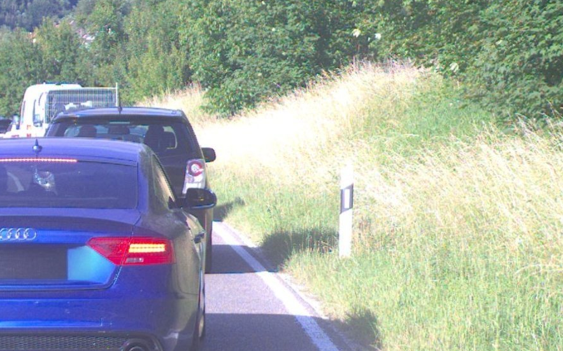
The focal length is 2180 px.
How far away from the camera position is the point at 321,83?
6963 cm

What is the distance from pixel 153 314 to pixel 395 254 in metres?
9.94

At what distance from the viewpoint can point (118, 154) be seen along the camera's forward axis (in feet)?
39.7

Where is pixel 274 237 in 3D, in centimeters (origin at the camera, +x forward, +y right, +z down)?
(2697, -8, 76)

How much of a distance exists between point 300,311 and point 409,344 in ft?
12.8

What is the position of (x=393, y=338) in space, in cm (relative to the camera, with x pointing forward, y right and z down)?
(1413, 73, 105)

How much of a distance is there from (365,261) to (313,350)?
6.30 metres

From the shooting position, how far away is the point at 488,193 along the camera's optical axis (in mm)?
22894

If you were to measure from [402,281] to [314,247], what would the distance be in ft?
16.7

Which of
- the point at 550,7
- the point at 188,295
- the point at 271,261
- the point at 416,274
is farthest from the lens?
the point at 550,7

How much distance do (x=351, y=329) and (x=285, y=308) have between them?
5.34 feet

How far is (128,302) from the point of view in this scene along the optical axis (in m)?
10.9

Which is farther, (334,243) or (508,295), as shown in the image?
(334,243)

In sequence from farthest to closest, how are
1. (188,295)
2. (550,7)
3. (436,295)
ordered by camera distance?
(550,7) → (436,295) → (188,295)

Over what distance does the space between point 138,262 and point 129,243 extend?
0.11 m

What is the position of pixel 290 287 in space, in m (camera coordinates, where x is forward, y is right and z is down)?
(19.46, 0.08, 1.00)

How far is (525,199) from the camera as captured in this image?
67.9ft

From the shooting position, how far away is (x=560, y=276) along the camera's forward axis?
57.5 feet

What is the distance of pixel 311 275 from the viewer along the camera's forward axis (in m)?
21.0

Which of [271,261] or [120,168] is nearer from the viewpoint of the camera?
[120,168]

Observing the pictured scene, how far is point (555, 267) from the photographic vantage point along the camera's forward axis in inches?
625

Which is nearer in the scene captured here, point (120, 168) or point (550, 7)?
point (120, 168)

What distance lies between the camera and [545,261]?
18.0m
